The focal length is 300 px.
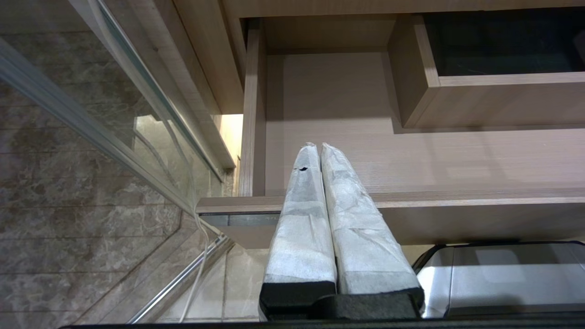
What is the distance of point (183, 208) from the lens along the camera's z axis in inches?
17.64

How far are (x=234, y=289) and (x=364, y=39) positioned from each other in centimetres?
56.4

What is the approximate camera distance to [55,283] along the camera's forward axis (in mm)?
602

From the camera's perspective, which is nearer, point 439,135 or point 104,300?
point 439,135

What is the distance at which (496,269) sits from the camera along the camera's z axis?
0.415m

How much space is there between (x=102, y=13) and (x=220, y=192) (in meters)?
0.439

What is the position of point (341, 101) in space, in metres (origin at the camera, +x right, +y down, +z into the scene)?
(0.095, -0.123, 0.523)

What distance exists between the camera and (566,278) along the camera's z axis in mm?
406

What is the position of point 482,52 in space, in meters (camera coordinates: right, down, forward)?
(0.292, -0.176, 0.429)

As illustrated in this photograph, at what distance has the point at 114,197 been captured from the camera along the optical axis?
2.226 feet

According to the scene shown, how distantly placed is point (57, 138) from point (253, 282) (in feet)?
2.020

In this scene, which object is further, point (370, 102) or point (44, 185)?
point (44, 185)

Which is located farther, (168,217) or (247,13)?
(168,217)

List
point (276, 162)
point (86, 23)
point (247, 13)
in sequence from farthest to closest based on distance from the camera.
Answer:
point (276, 162) → point (247, 13) → point (86, 23)

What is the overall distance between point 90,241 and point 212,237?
0.875 feet

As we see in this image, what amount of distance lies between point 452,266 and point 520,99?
0.273 m

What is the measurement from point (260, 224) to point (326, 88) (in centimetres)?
33.2

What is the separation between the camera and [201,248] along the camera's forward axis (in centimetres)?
63.2

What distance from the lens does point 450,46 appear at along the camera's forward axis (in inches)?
17.08

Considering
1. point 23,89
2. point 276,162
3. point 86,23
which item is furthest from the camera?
point 276,162

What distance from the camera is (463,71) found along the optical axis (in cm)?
41.5

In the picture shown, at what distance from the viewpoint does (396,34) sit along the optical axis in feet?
1.661

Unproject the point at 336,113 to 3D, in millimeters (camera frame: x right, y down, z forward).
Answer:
(84, -100, 514)
